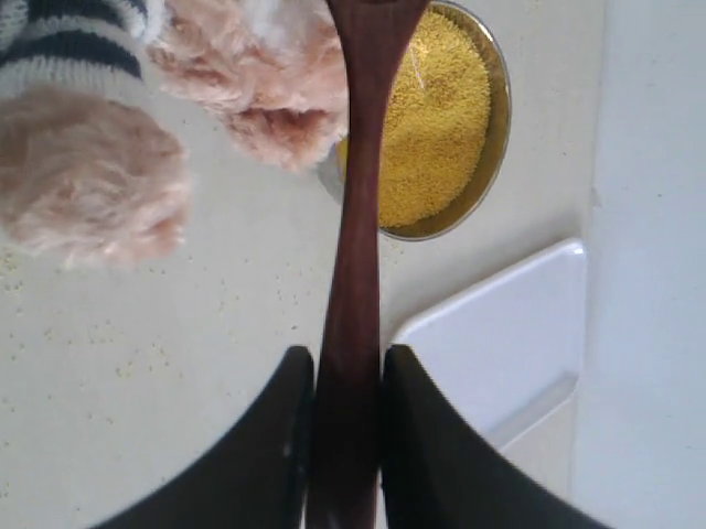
Q: Camera-to-pixel <117, 487> range? I need it in mm.
A: 328 mm
Q: Camera-to-pixel <299, 495> range? I need it in mm.
A: 83 mm
Q: Camera-to-pixel <373, 416> range? I need it in mm.
A: 103 mm
Q: Camera-to-pixel <365, 400> range? I need it in mm.
A: 102 mm
Q: Camera-to-pixel <159, 481> range? I need it in mm.
A: 344 mm
Q: Camera-to-pixel <374, 299> range? I need it in mm.
A: 108 mm
Q: Checking: how far is pixel <158, 475> from my camera right now? I need it in mm.
A: 343 mm
